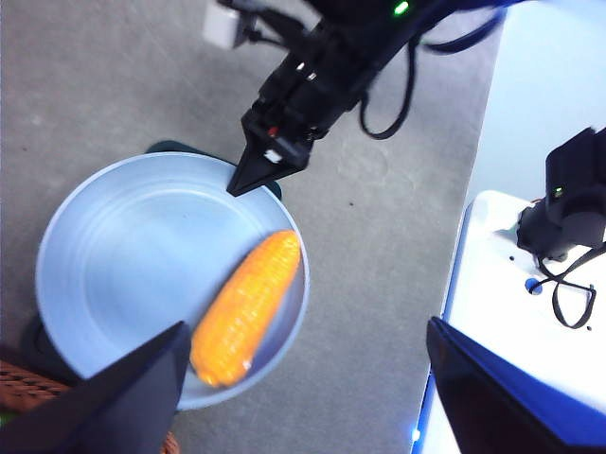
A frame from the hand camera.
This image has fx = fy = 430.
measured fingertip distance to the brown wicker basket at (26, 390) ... 312 millimeters
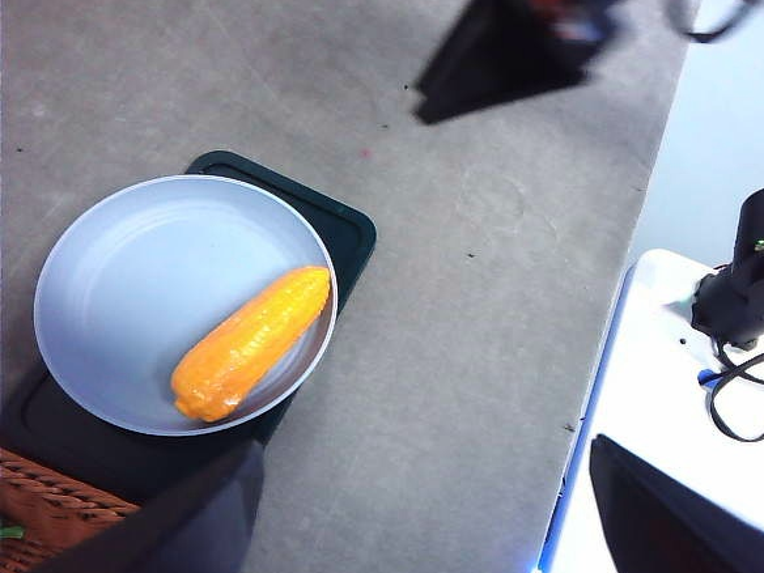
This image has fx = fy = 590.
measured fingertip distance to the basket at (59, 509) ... 309 millimeters
